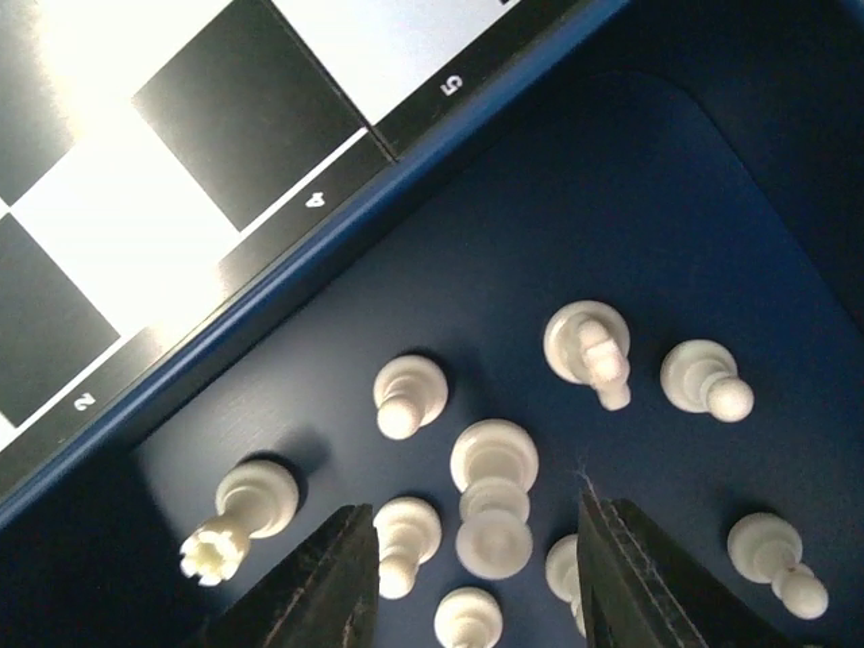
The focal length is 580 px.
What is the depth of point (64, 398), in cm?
11.6
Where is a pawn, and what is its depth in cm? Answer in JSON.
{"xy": [705, 388], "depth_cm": 11.3}
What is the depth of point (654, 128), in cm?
11.8
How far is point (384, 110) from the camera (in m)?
0.106
